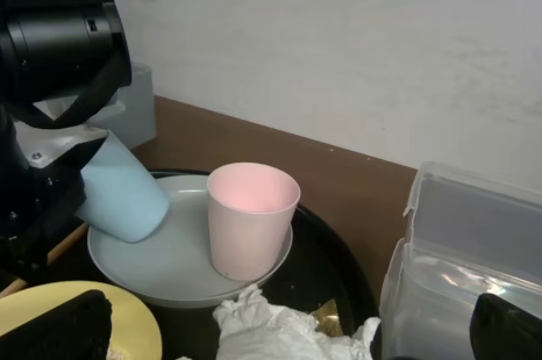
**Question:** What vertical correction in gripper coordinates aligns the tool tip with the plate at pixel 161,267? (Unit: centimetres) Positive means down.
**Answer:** 14.4

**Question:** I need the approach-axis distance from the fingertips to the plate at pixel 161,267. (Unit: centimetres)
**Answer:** 19.7

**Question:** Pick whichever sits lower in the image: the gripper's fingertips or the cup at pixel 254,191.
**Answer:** the gripper's fingertips

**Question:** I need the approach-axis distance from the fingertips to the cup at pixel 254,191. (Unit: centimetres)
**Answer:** 23.1

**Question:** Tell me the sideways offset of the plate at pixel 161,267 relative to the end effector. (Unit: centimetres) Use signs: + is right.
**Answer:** -11.5

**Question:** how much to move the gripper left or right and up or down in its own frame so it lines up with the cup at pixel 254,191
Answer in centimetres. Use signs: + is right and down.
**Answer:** -3.3, 8.5

